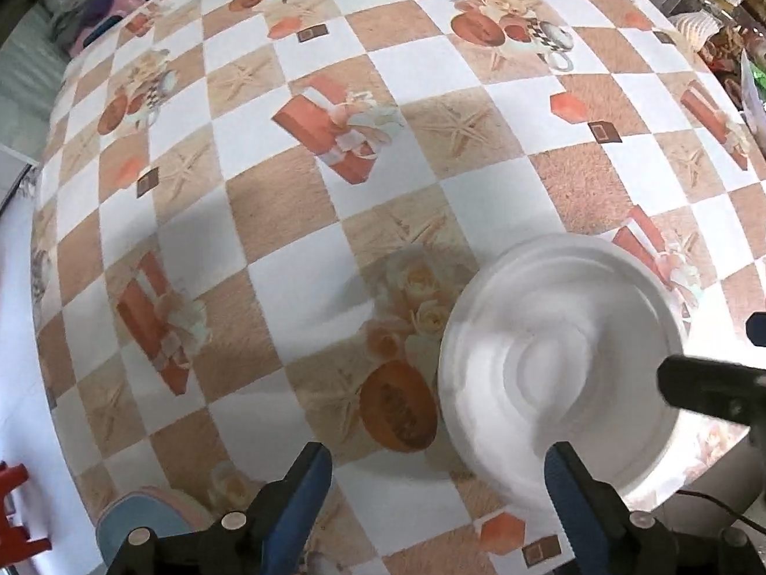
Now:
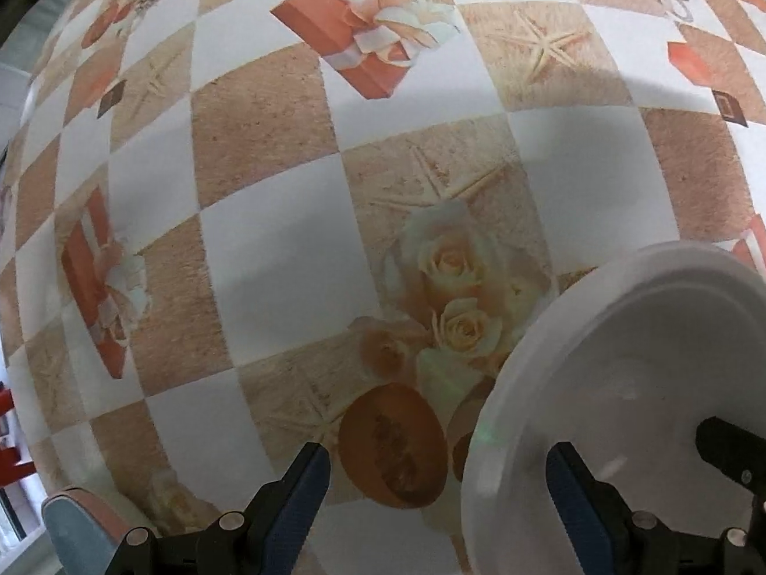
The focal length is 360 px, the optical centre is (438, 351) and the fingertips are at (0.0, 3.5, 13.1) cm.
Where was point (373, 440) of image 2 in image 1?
[383, 402]
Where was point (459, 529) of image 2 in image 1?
[454, 466]
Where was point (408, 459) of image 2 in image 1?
[409, 412]
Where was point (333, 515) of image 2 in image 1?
[359, 468]
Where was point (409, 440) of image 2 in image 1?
[408, 398]
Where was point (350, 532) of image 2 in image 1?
[374, 480]
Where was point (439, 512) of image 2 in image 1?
[437, 451]
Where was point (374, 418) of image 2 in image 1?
[382, 387]
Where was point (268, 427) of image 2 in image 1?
[310, 406]
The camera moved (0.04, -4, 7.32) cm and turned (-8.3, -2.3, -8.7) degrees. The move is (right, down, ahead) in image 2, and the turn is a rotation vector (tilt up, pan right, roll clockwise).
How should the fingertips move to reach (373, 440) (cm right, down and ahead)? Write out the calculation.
Same point in image 1: (383, 402)
Lens distortion: small
With the camera's turn undone = (383, 402) rotated by (8.3, 2.3, 8.7) degrees = (395, 342)
Disparity in y = 342 - 440 = -98 px
Pixels from centre = 342 - 351 = -9 px
Depth = (focal length × move down - pixels from centre × move ahead) / disparity = (360 × (-4) - (-9) × 7.32) / (-98) = (-1440 - (-65.88)) / (-98) = -1374.12 / (-98) = 14.0 cm
Right of the camera ≈ -2.6 cm
Down from the camera ≈ 3.6 cm
From the fingertips = (right, down, depth) - fingertips = (-2.6, 3.6, 14.0) - (0.0, 3.5, 13.1) = (-2.6, 0.1, 0.9) cm
If I closed now, would that point be between the fingertips? maybe
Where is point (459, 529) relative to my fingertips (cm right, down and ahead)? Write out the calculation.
Same point in image 1: (454, 466)
Lens distortion: too large to triangulate
Estimated depth ≈ 14.5 cm
Right of the camera ≈ 0.9 cm
Down from the camera ≈ 7.9 cm
From the fingertips = (right, down, depth) - fingertips = (0.9, 7.9, 14.5) - (0.0, 3.5, 13.1) = (0.9, 4.4, 1.4) cm
If I closed now, would that point be between the fingertips? no
